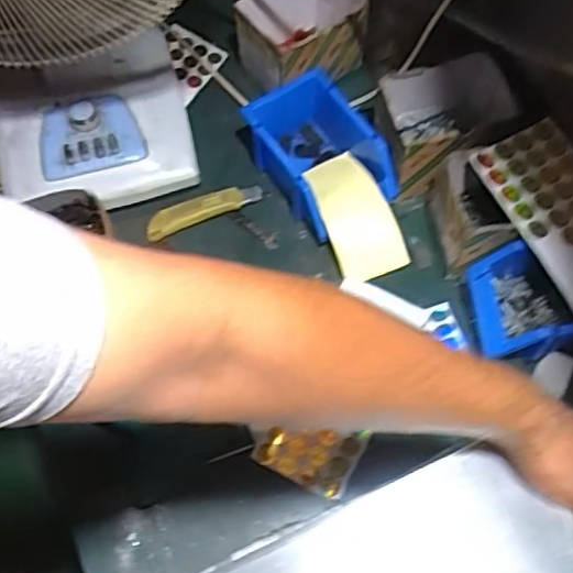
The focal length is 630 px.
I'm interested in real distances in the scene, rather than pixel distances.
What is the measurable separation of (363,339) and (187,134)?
0.56 metres

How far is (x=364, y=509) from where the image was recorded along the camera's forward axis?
0.45 m

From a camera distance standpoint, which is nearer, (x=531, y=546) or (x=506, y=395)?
(x=506, y=395)

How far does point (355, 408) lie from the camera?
1.112 feet

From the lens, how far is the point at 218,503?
630mm

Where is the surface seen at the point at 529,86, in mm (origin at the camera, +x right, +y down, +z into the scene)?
(297, -240, 825)

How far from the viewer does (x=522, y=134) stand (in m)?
0.73

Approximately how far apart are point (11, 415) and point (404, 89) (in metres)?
0.68

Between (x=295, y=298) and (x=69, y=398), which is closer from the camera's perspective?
(x=69, y=398)

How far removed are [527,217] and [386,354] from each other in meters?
0.42

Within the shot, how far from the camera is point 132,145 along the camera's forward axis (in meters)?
0.80

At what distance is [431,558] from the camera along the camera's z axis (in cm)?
42.4

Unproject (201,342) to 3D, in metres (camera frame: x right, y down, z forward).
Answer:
(-0.038, 0.026, 0.277)

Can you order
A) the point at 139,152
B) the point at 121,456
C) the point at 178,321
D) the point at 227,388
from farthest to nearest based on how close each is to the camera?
1. the point at 139,152
2. the point at 121,456
3. the point at 227,388
4. the point at 178,321

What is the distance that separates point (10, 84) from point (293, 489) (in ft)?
1.90

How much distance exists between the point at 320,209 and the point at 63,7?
1.068 ft

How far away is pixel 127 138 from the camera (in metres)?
0.81

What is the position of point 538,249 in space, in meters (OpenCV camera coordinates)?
(0.262, -0.035, 0.675)

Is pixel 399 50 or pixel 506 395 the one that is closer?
pixel 506 395

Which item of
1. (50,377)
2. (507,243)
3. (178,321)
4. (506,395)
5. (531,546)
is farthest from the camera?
(507,243)

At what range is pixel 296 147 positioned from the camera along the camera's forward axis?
0.84m

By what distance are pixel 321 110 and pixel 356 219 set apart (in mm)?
166

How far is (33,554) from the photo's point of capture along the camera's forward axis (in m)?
1.07
